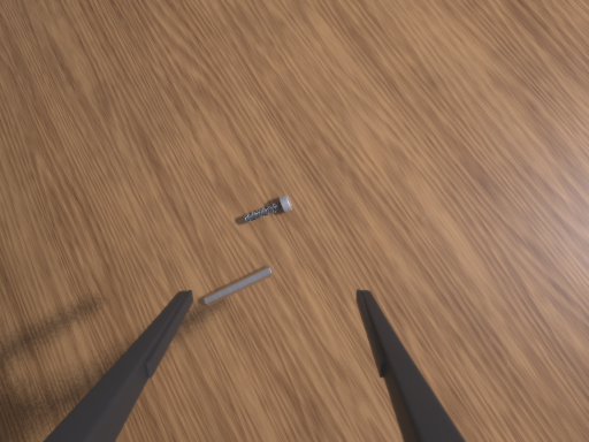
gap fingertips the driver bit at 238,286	3.5 inches
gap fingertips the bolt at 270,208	3.6 inches
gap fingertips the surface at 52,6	13.4 inches
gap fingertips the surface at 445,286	4.7 inches
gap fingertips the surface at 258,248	3.6 inches
